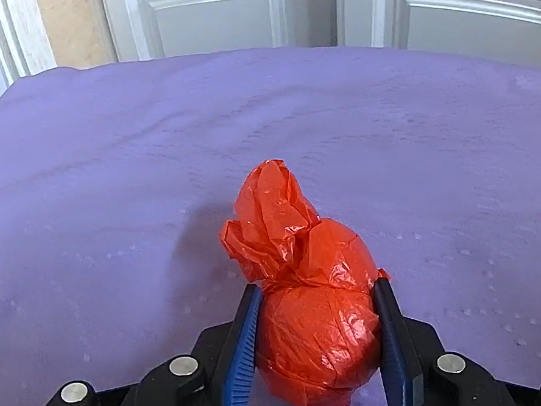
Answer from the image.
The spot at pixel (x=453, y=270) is 0 millimetres above the table.
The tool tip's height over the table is 18 millimetres.
